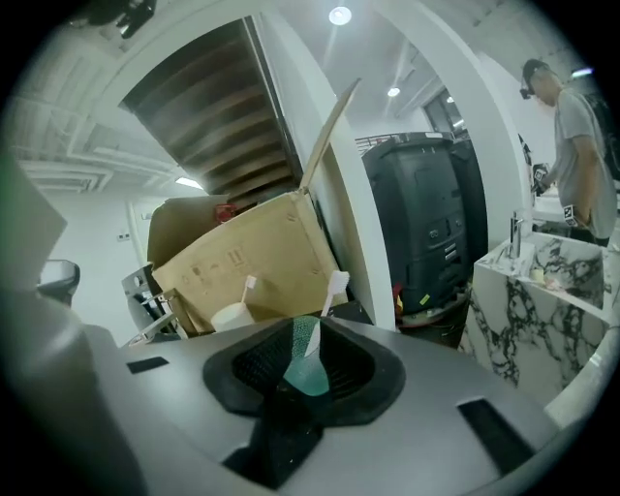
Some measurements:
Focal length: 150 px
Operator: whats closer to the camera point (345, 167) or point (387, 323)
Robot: point (345, 167)
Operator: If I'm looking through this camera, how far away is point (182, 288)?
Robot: around 319 millimeters
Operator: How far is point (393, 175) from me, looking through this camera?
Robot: around 584 millimeters
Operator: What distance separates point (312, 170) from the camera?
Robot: around 234 millimeters
